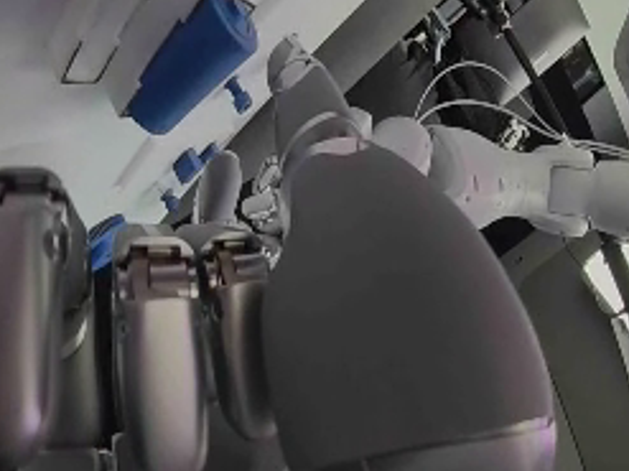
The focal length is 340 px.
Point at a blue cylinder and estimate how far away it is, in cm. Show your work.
Pixel: (204, 49)
Edge pixels: (166, 41), (215, 85)
Apparent size = √((215 − 166)² + (85 − 41)²) = 66 px
Physical size ≈ 2.5 cm
Depth = focal length × physical size ÷ apparent size = 340 × 2.5 ÷ 66 = 12.9 cm
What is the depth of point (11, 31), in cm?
8.5
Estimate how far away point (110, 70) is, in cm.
12.3
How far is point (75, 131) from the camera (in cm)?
15.4
